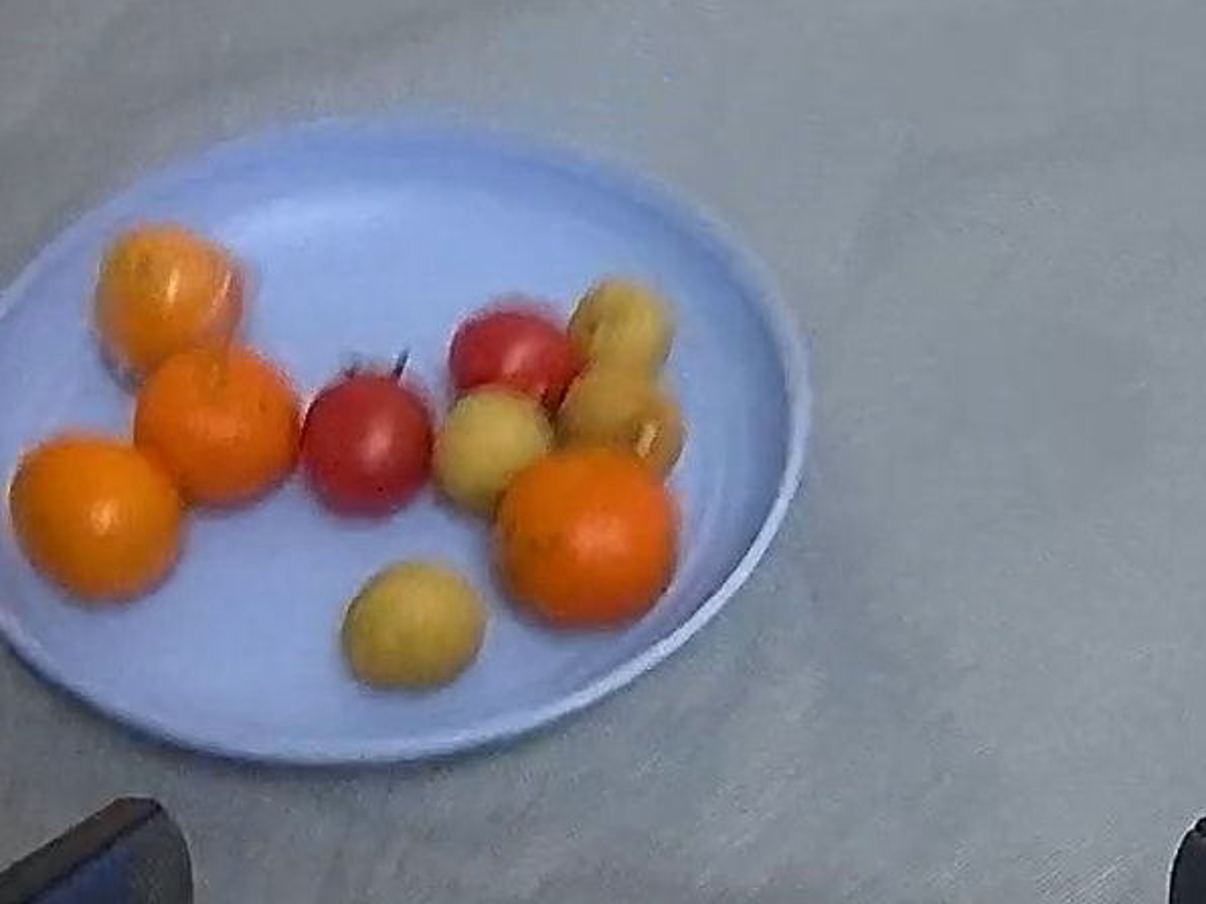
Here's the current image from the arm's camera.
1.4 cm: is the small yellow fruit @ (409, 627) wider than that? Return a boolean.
true

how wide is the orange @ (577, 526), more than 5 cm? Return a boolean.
false

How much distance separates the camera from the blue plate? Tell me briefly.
39.1 cm or so.

